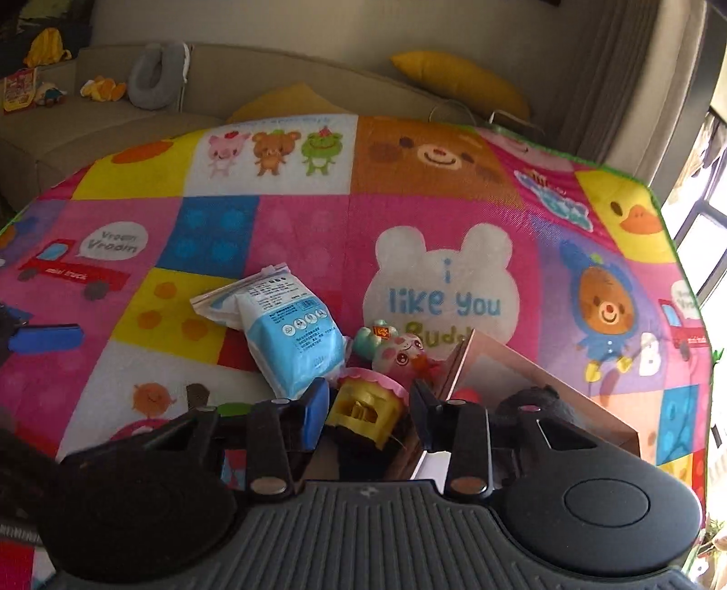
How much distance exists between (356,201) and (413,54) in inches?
27.41

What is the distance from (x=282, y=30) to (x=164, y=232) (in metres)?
1.113

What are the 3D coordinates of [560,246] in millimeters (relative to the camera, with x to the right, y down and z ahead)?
(201, -64, 313)

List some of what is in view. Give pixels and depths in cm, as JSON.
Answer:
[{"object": "cartoon play mat", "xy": [282, 227], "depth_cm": 32.4}, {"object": "small pink-and-green character toy", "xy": [400, 350], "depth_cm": 25.7}, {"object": "blue-and-white packet", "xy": [291, 345], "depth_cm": 21.8}, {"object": "brown box", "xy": [545, 390], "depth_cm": 21.7}]

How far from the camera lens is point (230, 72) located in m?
0.875

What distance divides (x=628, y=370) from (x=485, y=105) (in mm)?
721

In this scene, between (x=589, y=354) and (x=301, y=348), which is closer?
(x=301, y=348)

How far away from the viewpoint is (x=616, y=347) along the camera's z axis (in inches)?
11.39

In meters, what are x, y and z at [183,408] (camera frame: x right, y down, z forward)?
(-0.126, 0.069, 0.198)

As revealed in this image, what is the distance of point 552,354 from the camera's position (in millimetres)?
295

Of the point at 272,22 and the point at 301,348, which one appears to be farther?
the point at 272,22

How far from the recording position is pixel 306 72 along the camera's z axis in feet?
2.713

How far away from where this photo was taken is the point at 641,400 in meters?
0.284

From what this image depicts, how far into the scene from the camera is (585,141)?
529 millimetres

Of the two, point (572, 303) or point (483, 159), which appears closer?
point (572, 303)

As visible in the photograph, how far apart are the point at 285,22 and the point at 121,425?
52.78 inches

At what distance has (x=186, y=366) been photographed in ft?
0.728

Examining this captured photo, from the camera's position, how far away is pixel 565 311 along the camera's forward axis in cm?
29.8
